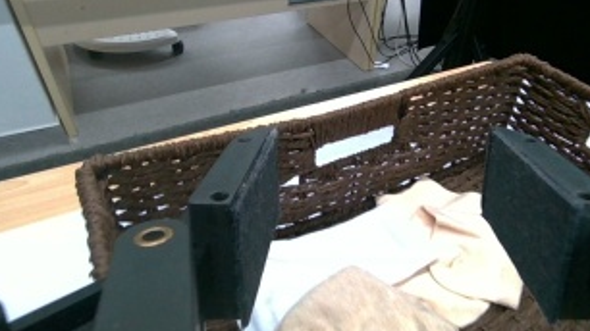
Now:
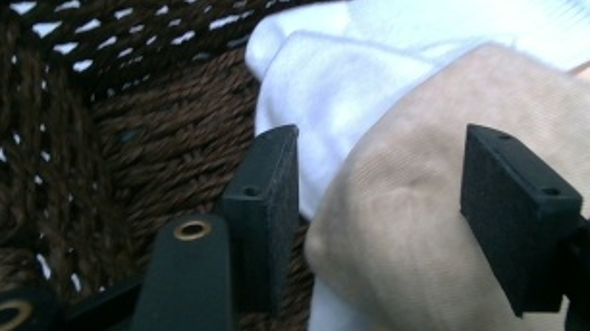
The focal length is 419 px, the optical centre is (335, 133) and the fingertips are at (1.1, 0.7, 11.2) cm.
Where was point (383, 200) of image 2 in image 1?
out of view
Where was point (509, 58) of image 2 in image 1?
[358, 273]
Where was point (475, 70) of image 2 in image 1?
[343, 278]
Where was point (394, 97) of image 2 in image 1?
[306, 290]
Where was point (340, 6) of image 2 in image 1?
[283, 242]
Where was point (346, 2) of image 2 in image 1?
[287, 240]
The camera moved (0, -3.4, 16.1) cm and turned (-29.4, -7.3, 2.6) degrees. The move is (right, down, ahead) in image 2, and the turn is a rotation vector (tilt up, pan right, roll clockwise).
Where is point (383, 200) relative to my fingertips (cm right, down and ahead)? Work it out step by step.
Match in image 1: out of view, so can't triangulate
Estimated depth ≈ 11.2 cm
Right of the camera = (x − centre x) × depth / focal length = (383 − 335) × 11.2 / 419 = 1.3 cm
Down from the camera = (y − centre y) × depth / focal length = (200 − 133) × 11.2 / 419 = 1.8 cm
Offset = (right, down, depth) − fingertips = (1.3, 1.8, 11.2) − (1.1, 0.7, 11.2) = (0.2, 1.1, 0.0) cm
Between the fingers? maybe
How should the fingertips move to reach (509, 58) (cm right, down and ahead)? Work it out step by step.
Match in image 1: (358, 273)
Lens distortion: small
Corrected for the turn = (358, 273) rotated by (29.4, 7.3, -2.6) degrees = (413, 50)
Shift in x = 413 − 509 = -96 px
Pixels from centre = 413 − 335 = 78 px
Depth = (focal length × move right − pixels from centre × move ahead) / shift = (419 × 0 − 78 × 16.1) / (-96) = (0 − 1255.8) / (-96) = -1255.8 / (-96) = 13.1 cm
Right of the camera = (x − centre x) × depth / focal length = (509 − 335) × 13.1 / 419 = 5.4 cm
Down from the camera = (y − centre y) × depth / focal length = (58 − 133) × 13.1 / 419 = -2.3 cm
Offset = (right, down, depth) − fingertips = (5.4, -2.3, 13.1) − (1.1, 0.7, 11.2) = (4.3, -3.0, 1.9) cm
Between the fingers? no
